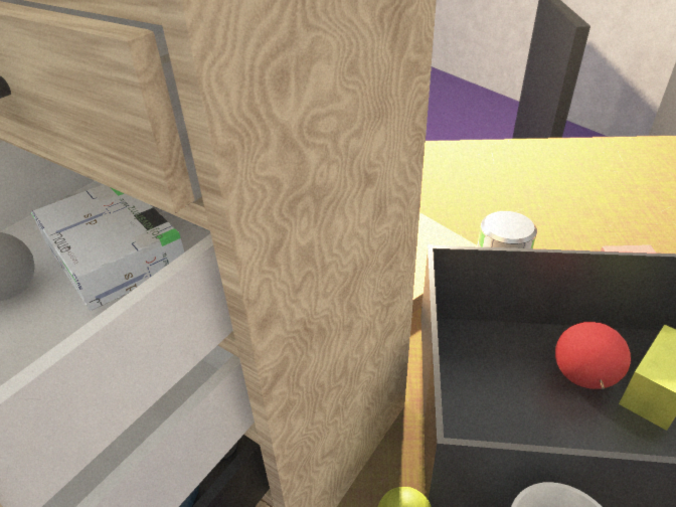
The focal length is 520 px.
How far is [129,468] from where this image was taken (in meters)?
0.268

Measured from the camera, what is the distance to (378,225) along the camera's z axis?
0.370 m

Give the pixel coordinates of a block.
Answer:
[666, 376]

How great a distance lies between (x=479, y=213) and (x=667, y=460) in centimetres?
52.0

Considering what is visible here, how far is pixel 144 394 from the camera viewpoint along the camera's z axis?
25.6 centimetres

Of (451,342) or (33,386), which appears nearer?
(33,386)

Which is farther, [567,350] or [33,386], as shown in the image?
[567,350]

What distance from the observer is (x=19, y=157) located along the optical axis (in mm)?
377

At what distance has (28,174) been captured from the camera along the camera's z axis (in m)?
0.386

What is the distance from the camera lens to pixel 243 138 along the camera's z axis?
22.3 centimetres

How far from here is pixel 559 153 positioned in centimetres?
102.7

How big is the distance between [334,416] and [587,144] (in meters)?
0.871

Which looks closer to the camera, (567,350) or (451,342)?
(567,350)

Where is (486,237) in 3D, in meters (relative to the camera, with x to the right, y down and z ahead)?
(0.180, -0.019, 0.645)

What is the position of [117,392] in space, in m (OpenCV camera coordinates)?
(-0.102, 0.065, 0.240)

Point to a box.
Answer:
(107,241)

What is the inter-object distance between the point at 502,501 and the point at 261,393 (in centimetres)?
28.7

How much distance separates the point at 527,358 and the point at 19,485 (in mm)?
559

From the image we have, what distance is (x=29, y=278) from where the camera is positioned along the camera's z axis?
12.54 inches
